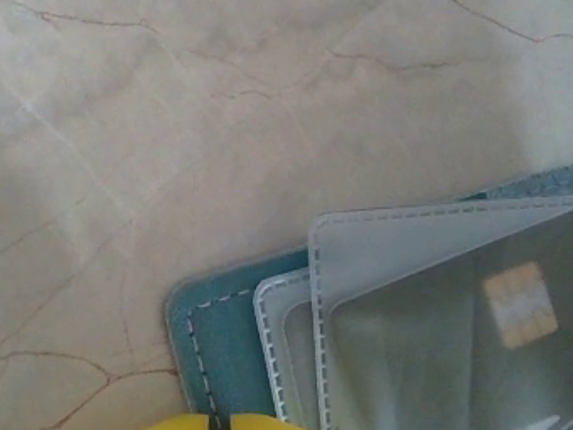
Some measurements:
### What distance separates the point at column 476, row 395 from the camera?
I'd say 4.7 in.

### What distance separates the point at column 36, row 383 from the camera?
I'd say 3.3 in.

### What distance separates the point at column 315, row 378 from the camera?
I'd say 4.0 in.

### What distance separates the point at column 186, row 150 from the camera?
I'd say 3.8 in.

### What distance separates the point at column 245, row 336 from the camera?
I'd say 3.8 in.

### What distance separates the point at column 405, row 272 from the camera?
I'd say 4.5 in.

